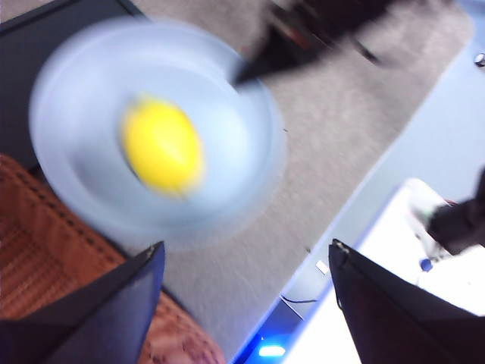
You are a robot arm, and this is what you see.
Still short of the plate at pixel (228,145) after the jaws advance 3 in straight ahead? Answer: yes
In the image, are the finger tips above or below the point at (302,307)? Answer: Above
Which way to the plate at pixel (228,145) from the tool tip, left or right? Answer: Left!
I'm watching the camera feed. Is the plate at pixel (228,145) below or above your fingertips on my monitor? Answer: Above
